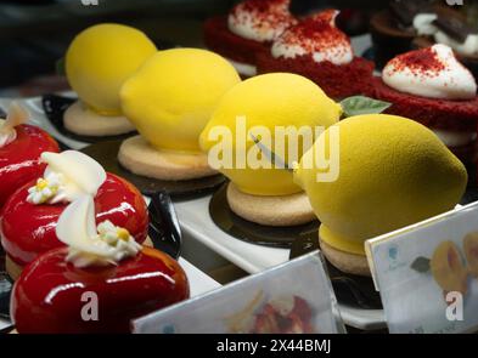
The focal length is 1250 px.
Operator: Longest side of the red heart-shaped glazed dessert located at [96, 288] — how long (cm)?
Robot: 6.7 centimetres
Operator: How wide is the lemon-shaped pastry located at [377, 182] where the fingers would close on it (cm)?
Robot: 6.3 centimetres
Operator: How far away from the viewer does the price card located at [257, 305] sit (cm)?
Robot: 45.7 centimetres
Operator: Looking at this picture, how long is the white frosting dome located at [431, 74] (cm)?
Robot: 5.1 centimetres
Operator: Need to know how long the round biscuit base located at [162, 162] is before moving on. (Unit: cm)
Robot: 5.4 centimetres
Operator: Please report the distance between the lens and the round biscuit base located at [162, 162]. (Unit: cm)
Robot: 66.8 centimetres
